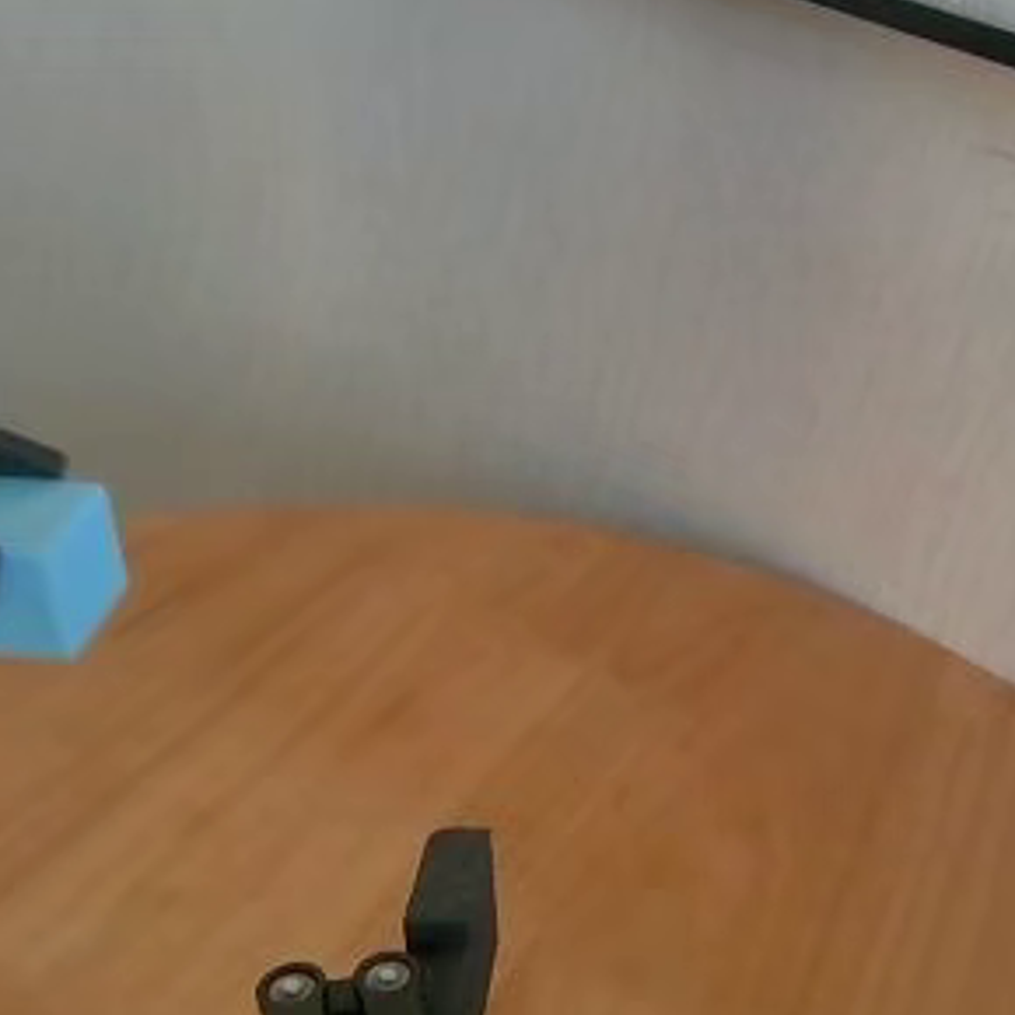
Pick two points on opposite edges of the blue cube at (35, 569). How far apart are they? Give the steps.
Real span ≈ 4.3 cm
Opposite edges: (31, 654), (40, 479)
Span in pixels = √((40 - 31)² + (654 - 479)²) = 175 px
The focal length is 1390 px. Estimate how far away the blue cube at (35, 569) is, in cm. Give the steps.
Distance = focal length · real span / span in pixels = 1390 · 4.3 / 175 = 34.2 cm
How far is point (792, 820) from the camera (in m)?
0.477
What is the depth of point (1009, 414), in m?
0.546
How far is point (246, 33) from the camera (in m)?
0.743
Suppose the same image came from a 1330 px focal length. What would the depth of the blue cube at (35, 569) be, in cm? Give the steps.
Distance = focal length · real span / span in pixels = 1330 · 4.3 / 175 = 32.7 cm
